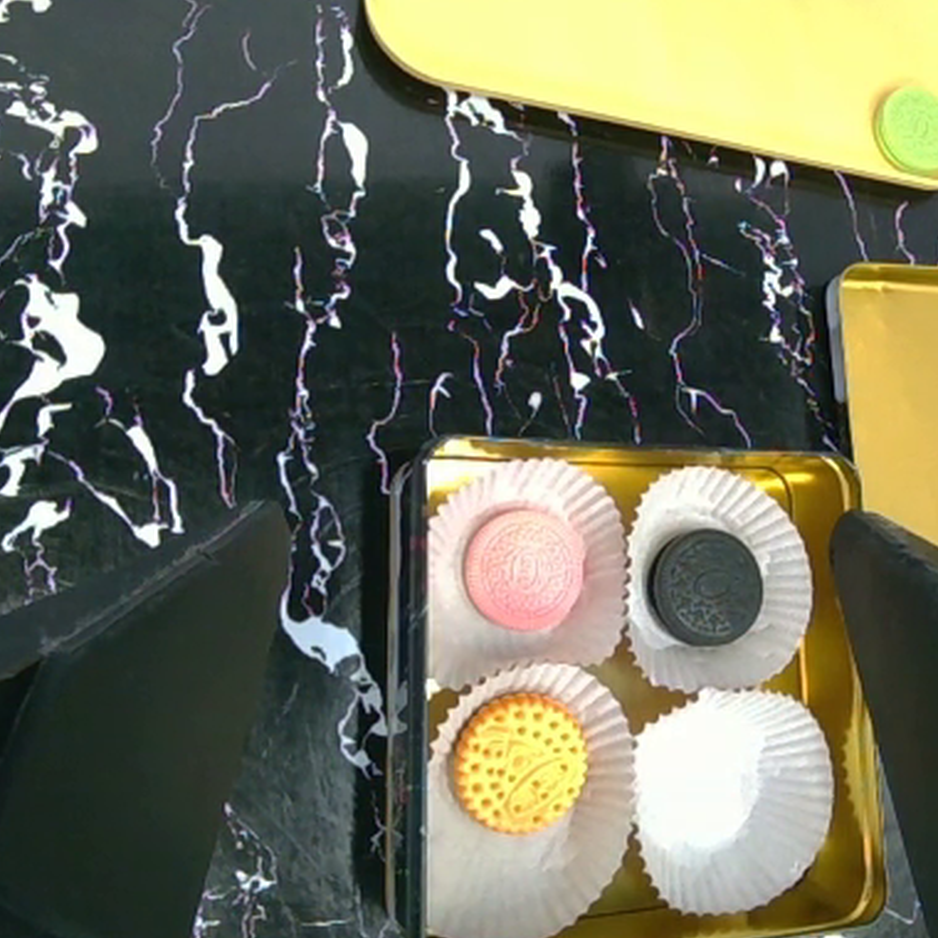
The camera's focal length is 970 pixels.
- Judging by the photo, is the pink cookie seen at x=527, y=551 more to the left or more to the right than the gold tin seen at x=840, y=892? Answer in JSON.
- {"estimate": "left"}
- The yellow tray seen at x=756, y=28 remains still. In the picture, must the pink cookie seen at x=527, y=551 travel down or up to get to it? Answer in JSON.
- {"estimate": "up"}
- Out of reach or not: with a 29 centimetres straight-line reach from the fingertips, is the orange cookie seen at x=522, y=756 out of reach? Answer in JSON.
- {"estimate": false}
